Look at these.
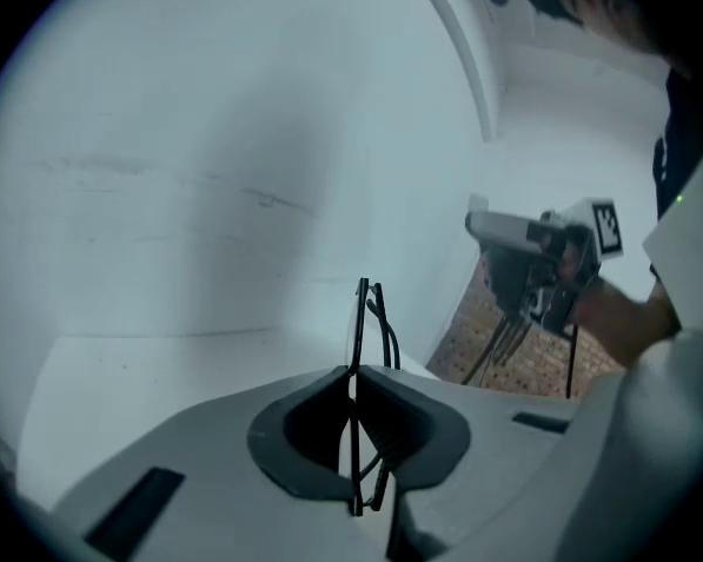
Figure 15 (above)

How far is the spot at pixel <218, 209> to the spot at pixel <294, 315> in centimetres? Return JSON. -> {"result_cm": 30.5}
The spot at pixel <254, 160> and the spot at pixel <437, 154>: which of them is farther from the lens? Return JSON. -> {"result": "spot at pixel <437, 154>"}
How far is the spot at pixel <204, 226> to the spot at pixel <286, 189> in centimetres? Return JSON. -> {"result_cm": 16.2}
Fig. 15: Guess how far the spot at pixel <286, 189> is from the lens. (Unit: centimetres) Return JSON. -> {"result_cm": 30.3}
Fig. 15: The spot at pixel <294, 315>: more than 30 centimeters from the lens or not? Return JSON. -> {"result": true}
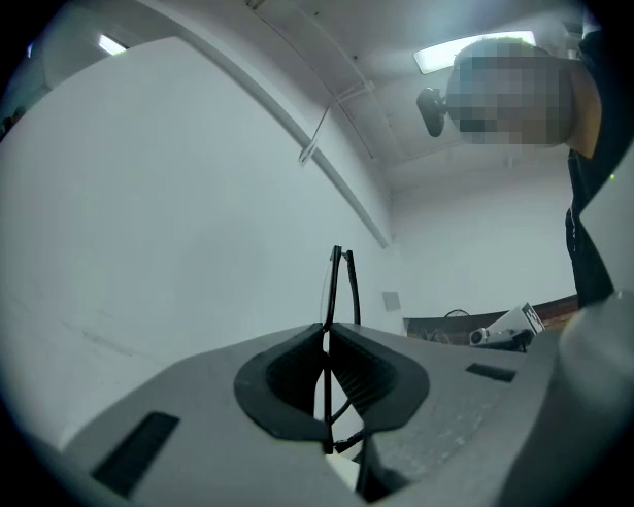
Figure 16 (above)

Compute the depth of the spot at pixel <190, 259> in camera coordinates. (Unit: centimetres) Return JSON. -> {"result_cm": 35.4}
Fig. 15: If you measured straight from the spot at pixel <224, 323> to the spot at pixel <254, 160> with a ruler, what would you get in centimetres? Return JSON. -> {"result_cm": 31.9}
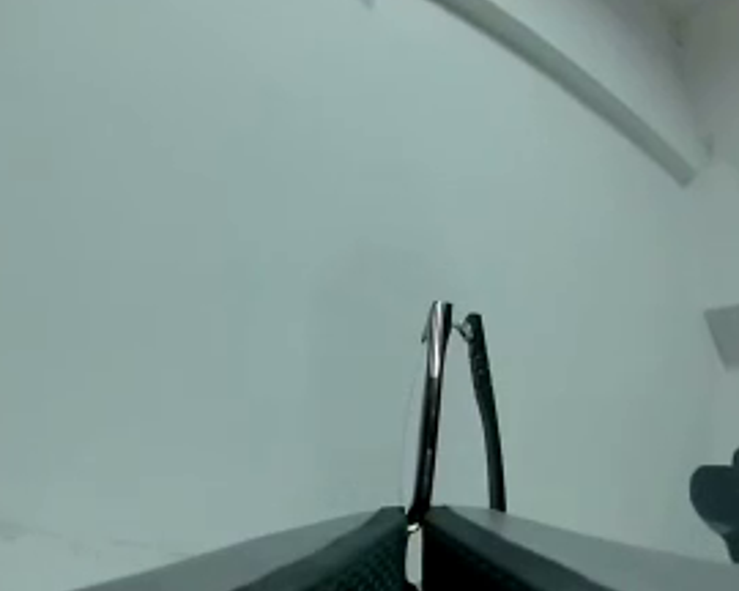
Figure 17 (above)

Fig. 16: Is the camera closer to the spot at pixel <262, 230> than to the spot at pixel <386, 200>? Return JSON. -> {"result": true}
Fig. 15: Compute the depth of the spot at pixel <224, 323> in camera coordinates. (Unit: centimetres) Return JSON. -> {"result_cm": 32.0}
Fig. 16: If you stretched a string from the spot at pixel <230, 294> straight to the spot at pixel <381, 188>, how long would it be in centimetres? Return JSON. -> {"result_cm": 189.5}
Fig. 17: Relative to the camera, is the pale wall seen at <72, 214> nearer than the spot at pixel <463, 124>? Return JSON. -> {"result": true}
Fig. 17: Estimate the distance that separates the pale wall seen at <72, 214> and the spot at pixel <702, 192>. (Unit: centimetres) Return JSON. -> {"result_cm": 169.1}
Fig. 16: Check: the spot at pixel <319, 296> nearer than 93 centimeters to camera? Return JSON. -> {"result": true}
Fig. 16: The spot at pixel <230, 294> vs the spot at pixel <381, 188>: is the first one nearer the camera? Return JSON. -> {"result": true}
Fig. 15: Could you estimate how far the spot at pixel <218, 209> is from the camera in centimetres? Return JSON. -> {"result_cm": 23.8}
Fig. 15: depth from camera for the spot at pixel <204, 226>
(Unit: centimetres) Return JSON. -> {"result_cm": 23.2}
